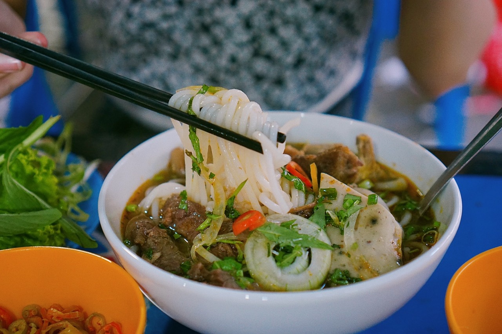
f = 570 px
Q1. Check whether the width of the rice noodle @ [233, 158] is under 3 centimeters. Write 1 for yes and 0 for no.
A1. 0

Q2. What's the as-the-crow-flies distance from the sliced beef @ [333, 163] to the green leafy vegetable @ [195, 136] (cm)?
A2. ~10.1 centimeters

Q3. How long is the white bowl rim @ [294, 294] (cm)?
A3. ~15.7 centimeters

Q4. If you measured the sliced beef @ [333, 163] with a tape, what would you get along its longest side (cm)?
A4. ~4.6 centimeters

Q5. How long is it, the noodle soup @ [274, 207] (cm)?
A5. ~17.7 centimeters

